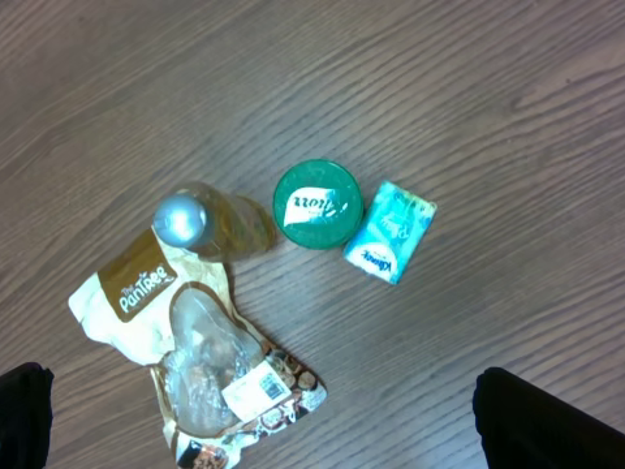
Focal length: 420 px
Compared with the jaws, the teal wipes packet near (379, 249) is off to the right.
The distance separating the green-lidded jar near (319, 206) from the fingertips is twenty-one centimetres.
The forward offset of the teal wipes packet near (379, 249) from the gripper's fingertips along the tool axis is twenty-four centimetres.
